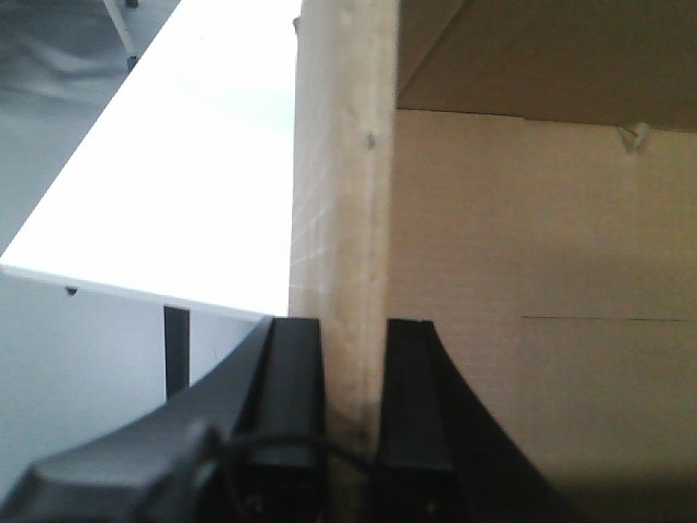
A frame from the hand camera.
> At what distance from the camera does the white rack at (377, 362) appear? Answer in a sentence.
I'd need a view that shows the white rack, and this one doesn't.
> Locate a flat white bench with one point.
(185, 163)
